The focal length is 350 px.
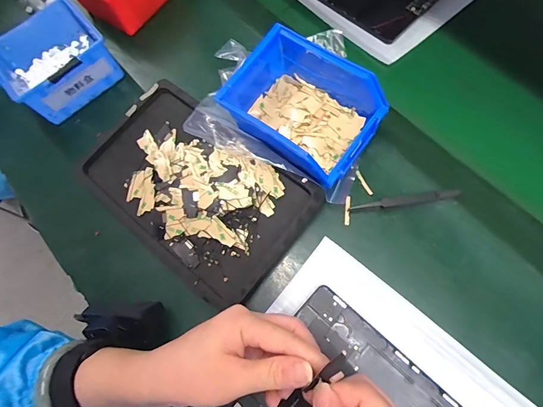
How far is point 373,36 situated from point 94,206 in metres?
0.40

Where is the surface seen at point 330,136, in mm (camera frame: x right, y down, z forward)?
(64, -72, 377)

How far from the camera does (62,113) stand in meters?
0.47

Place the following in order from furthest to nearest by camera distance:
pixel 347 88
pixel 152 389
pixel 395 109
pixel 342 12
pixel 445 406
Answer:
pixel 342 12, pixel 395 109, pixel 347 88, pixel 445 406, pixel 152 389

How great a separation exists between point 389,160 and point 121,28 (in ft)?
1.41

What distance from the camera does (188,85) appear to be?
474 mm

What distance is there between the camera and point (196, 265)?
0.36m

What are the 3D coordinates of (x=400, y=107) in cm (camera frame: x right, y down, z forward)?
(15.2, -11.2, 41.1)

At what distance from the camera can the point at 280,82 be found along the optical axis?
16.23 inches

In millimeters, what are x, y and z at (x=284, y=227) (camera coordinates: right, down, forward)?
(13, 24, 347)

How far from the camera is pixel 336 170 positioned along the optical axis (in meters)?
0.35

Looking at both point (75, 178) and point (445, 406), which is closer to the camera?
point (445, 406)

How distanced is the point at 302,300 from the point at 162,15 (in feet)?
1.53

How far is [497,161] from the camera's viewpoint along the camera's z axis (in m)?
0.38

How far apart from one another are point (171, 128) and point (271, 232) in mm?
183

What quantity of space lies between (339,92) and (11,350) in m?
0.39

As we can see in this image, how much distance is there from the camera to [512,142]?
38.5 cm

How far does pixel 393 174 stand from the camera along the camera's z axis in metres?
0.38

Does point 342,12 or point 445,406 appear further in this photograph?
point 342,12

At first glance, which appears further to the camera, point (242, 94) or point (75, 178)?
point (75, 178)

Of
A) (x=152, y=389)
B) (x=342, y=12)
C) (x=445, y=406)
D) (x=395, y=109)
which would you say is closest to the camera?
(x=152, y=389)

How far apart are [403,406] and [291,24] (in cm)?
47.9

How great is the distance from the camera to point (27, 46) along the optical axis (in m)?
0.54
